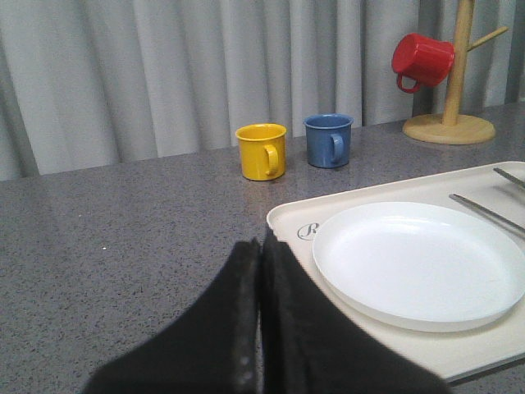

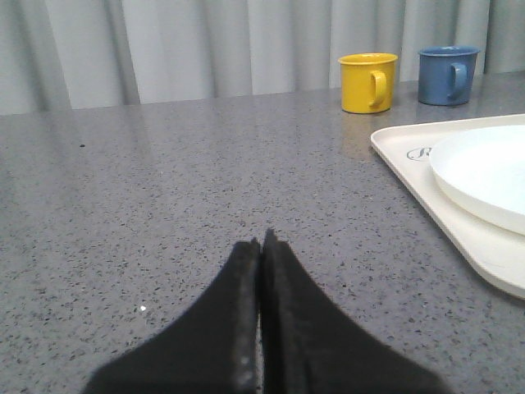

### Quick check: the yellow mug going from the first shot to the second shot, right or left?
Right

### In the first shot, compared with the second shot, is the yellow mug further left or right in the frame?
Left

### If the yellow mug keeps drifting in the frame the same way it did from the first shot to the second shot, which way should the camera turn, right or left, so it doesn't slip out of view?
Right

